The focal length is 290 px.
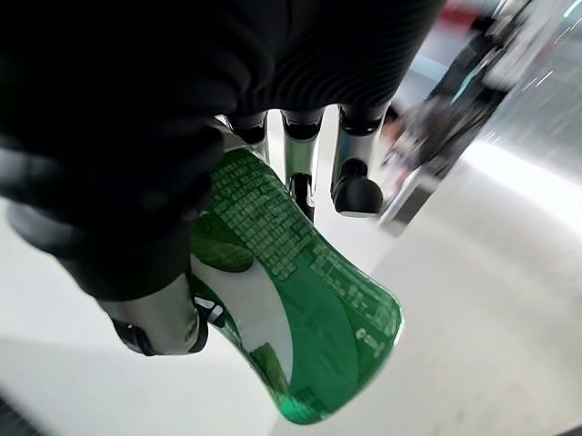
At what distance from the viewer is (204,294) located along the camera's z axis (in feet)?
0.573

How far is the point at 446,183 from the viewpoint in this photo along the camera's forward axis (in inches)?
21.34

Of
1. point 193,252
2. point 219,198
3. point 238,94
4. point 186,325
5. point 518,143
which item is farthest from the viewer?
point 518,143

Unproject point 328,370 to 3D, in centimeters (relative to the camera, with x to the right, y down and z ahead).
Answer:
(2.9, 7.7, 16.1)

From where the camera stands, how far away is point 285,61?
0.082 meters

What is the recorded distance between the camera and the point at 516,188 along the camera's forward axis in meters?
0.301

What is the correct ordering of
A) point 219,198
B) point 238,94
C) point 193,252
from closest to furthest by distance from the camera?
point 238,94
point 219,198
point 193,252

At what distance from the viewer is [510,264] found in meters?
0.236

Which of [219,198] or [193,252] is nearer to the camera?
[219,198]

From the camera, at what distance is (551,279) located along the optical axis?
19.1 centimetres

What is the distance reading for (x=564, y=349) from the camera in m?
0.157

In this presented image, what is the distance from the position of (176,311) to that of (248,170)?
2.57 inches

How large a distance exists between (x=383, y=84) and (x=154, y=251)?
93 mm

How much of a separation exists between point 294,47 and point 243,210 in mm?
109

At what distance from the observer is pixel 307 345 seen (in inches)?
6.50

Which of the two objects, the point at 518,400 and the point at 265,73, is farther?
the point at 518,400

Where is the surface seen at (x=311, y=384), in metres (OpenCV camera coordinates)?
(0.020, 0.086, 0.162)

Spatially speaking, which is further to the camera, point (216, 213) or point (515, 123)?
point (515, 123)

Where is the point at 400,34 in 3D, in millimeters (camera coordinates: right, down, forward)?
(34, -54, 79)

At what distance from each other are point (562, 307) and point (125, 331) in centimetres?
23.6

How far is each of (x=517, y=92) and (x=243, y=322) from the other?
0.583 m

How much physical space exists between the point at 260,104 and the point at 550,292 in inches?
8.60

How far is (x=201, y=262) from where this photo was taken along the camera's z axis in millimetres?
178
